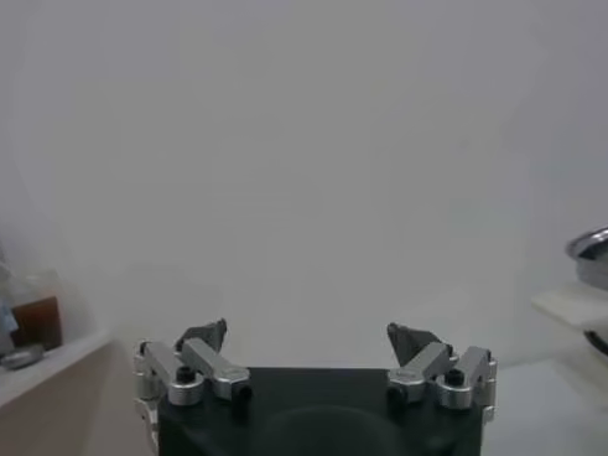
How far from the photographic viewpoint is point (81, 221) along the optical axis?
0.679 metres

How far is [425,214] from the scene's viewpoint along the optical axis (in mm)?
637

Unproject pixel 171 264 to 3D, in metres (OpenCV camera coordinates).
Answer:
(-0.221, 0.061, 0.671)

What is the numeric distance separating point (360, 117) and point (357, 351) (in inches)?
14.56

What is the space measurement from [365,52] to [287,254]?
337 millimetres

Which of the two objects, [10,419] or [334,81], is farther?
[10,419]

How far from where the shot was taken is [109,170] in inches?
26.40

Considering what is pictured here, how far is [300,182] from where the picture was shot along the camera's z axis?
2.128 feet

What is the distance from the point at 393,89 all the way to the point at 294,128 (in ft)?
0.537

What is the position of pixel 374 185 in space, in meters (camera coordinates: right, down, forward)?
(0.110, -0.066, 0.640)

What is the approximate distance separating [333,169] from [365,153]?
0.056 m

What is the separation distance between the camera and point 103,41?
26.06 inches

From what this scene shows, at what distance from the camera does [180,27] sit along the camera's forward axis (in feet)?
2.141

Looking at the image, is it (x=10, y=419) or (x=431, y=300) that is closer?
(x=431, y=300)

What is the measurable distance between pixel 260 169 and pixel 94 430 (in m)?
0.540

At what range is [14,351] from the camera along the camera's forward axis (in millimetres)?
549

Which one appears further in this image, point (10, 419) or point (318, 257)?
point (10, 419)

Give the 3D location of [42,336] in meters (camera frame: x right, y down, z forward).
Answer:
(-0.410, 0.170, 0.621)

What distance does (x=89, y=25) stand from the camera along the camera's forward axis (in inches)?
26.08

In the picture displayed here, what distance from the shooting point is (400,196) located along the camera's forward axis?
2.093 feet

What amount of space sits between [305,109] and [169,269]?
342 millimetres
